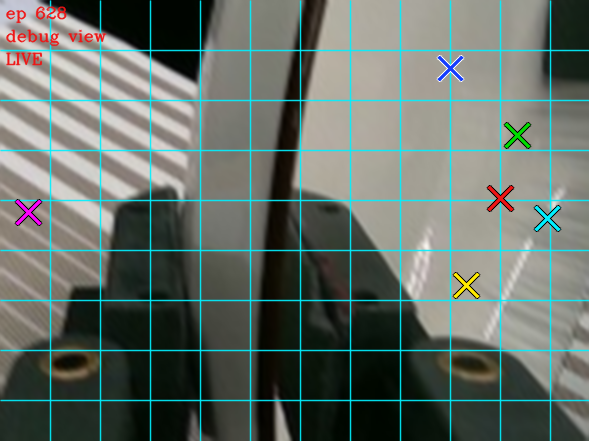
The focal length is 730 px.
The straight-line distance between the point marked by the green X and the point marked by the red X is 2 cm.
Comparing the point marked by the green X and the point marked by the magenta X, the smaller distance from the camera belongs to the point marked by the green X.
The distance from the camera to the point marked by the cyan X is 22 cm.
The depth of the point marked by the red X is 21 cm.
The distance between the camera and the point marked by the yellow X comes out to 21 cm.
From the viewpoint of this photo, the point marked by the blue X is 19 cm away.
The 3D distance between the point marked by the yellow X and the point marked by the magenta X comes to 19 cm.
